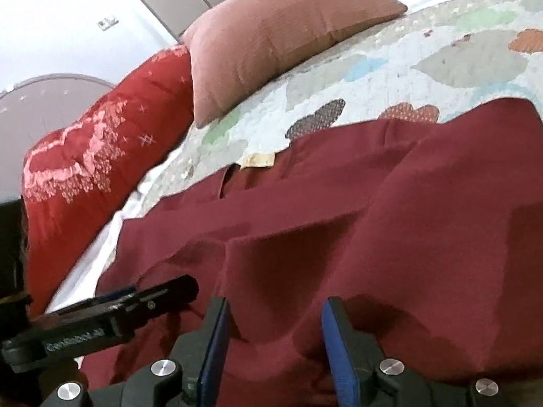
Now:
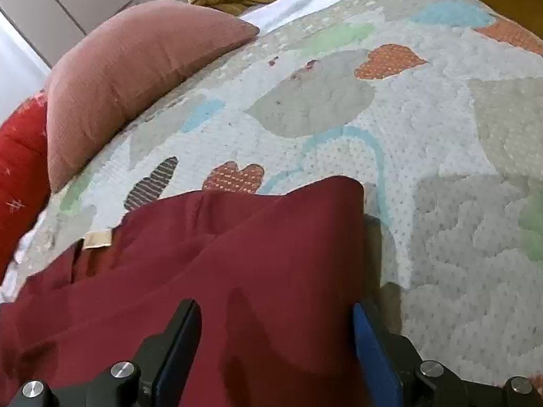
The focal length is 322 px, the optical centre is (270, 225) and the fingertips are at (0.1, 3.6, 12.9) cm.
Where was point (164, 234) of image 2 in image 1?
[344, 150]
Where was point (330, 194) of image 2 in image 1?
[526, 109]
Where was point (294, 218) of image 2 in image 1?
[500, 125]
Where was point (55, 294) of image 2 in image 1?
[199, 208]
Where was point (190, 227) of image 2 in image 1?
[375, 144]
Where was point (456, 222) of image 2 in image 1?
out of view
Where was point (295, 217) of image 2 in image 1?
[501, 125]
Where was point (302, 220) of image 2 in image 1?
[509, 127]
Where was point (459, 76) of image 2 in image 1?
out of view
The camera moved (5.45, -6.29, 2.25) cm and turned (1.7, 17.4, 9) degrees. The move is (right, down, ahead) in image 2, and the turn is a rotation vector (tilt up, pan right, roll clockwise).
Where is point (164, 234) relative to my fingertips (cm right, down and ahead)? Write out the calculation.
Match in image 1: (344, 150)
Lens distortion: small
With the camera's turn undone = (344, 150) rotated by (-1.7, -17.4, -9) degrees = (234, 158)
Shift in y = 158 - 234 = -76 px
Pixels from centre = 158 - 225 = -67 px
Depth = (focal length × move down - pixels from centre × move ahead) / shift = (322 × (-6.29) - (-67) × 2.25) / (-76) = (-2025.38 - (-150.75)) / (-76) = -1874.63 / (-76) = 24.7 cm
Right of the camera ≈ -8.4 cm
Down from the camera ≈ 0.8 cm
From the fingertips = (right, down, depth) - fingertips = (-8.4, 0.8, 24.7) - (0.1, 3.6, 12.9) = (-8.5, -2.8, 11.8) cm
If I closed now, would that point be between the fingertips? no
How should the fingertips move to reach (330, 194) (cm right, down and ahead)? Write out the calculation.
Match in image 1: (526, 109)
Lens distortion: too large to triangulate
Estimated depth ≈ 13.8 cm
Right of the camera = (x - centre x) × depth / focal length = (330 - 270) × 13.8 / 322 = 2.6 cm
Down from the camera = (y - centre y) × depth / focal length = (194 - 225) × 13.8 / 322 = -1.3 cm
From the fingertips = (right, down, depth) - fingertips = (2.6, -1.3, 13.8) - (0.1, 3.6, 12.9) = (2.5, -4.9, 0.9) cm
If I closed now, would that point be between the fingertips? no
